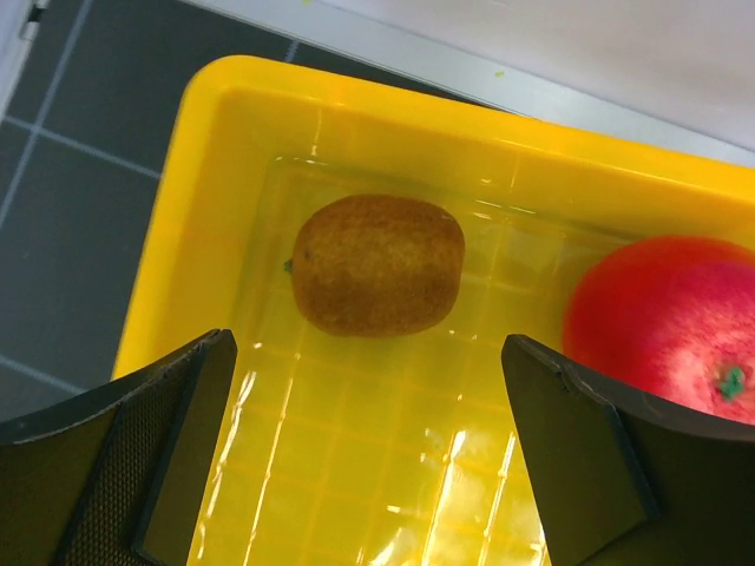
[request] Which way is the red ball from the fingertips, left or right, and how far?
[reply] Right 8.7cm
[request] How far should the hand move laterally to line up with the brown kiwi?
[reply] Right 0.4cm
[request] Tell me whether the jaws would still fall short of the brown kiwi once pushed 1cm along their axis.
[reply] Yes
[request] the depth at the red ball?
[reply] Roughly 13.6cm
